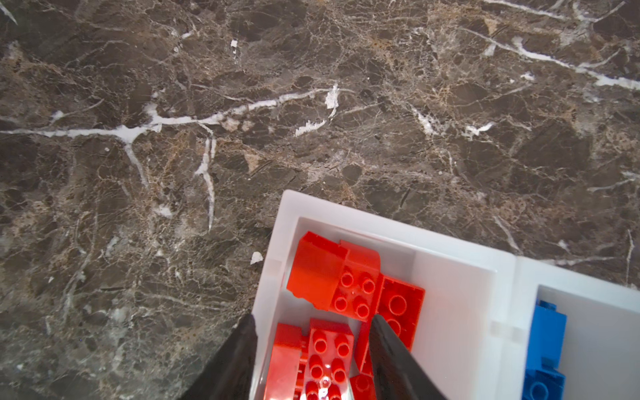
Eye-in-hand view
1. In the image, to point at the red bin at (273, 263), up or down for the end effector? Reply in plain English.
Shift up, then it points at the red bin at (273, 263).
